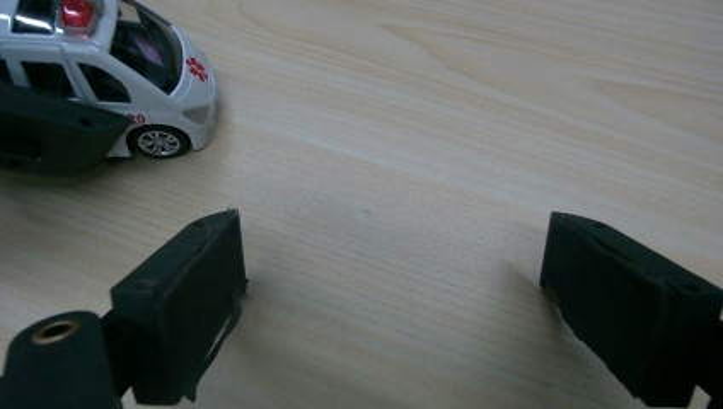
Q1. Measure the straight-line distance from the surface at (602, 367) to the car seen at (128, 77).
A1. approximately 14.4 centimeters

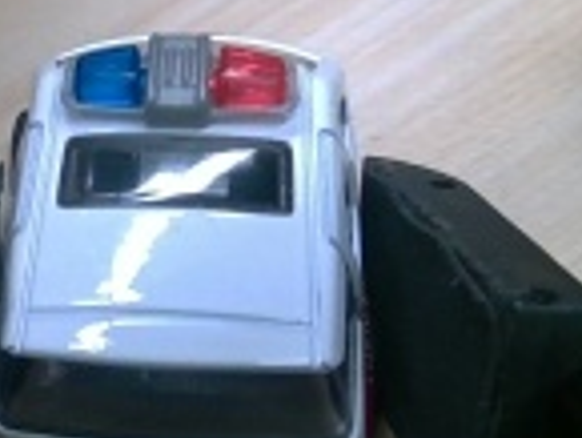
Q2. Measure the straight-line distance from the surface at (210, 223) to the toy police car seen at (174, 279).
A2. approximately 0.6 centimeters

